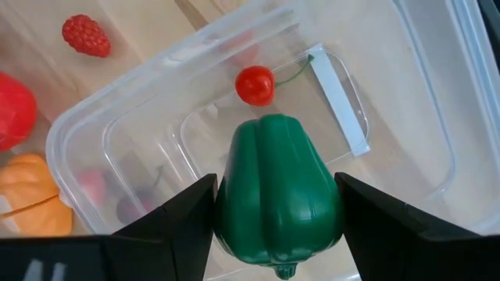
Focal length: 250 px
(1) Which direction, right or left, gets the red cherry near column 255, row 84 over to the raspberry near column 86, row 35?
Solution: left
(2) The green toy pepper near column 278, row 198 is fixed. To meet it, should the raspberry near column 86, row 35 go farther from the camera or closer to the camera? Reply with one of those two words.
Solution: closer
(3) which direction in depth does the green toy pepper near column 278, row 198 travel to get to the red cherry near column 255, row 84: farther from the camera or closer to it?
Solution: farther
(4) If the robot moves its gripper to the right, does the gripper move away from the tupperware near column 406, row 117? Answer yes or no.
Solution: no
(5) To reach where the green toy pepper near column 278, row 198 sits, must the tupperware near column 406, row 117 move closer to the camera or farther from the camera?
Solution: closer
